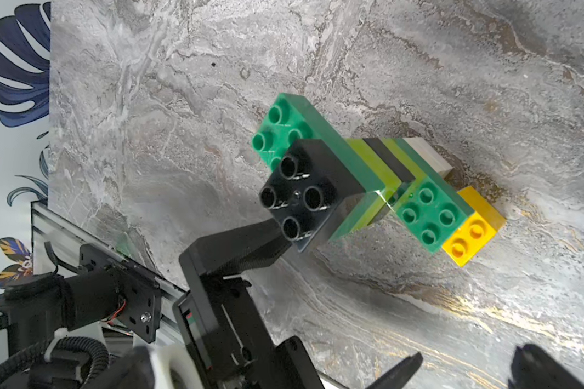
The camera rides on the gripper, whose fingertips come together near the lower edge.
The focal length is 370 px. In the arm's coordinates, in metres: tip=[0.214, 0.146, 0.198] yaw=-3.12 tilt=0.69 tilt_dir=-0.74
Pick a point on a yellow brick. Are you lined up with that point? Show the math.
Yellow brick: at (480, 228)
Going straight down, the gripper lands at: (461, 251)
Gap right in the picture ~ 0.008 m
Gap up in the picture ~ 0.013 m
Picture right, in the arm's axes = (cos(yaw), sin(yaw)) = (cos(-3.12), sin(-3.12)) = (-1.000, -0.022)
Picture up, in the arm's axes = (-sin(yaw), cos(yaw)) = (0.022, -1.000)
Move = gap right * picture right + gap up * picture up = 0.008 * (-1.000, -0.022) + 0.013 * (0.022, -1.000) = (-0.008, -0.013) m
New position = tip + move = (0.214, 0.146) + (-0.008, -0.013) = (0.206, 0.133) m
Length of the move = sqrt((-0.008)**2 + (-0.013)**2) = 0.015 m
Lined up (within 0.02 m)? 0.015 < 0.02, so yes
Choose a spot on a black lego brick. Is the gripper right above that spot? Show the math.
Black lego brick: at (312, 191)
Going straight down, the gripper lands at: (461, 251)
Gap right in the picture ~ -0.035 m
Gap up in the picture ~ 0.038 m
Picture right, in the arm's axes = (cos(yaw), sin(yaw)) = (cos(-3.12), sin(-3.12)) = (-1.000, -0.022)
Picture up, in the arm's axes = (-sin(yaw), cos(yaw)) = (0.022, -1.000)
Move = gap right * picture right + gap up * picture up = -0.035 * (-1.000, -0.022) + 0.038 * (0.022, -1.000) = (0.036, -0.037) m
New position = tip + move = (0.214, 0.146) + (0.036, -0.037) = (0.250, 0.109) m
Length of the move = sqrt(0.036**2 + (-0.037)**2) = 0.052 m
Lined up (within 0.02 m)? 0.052 >= 0.02, so no
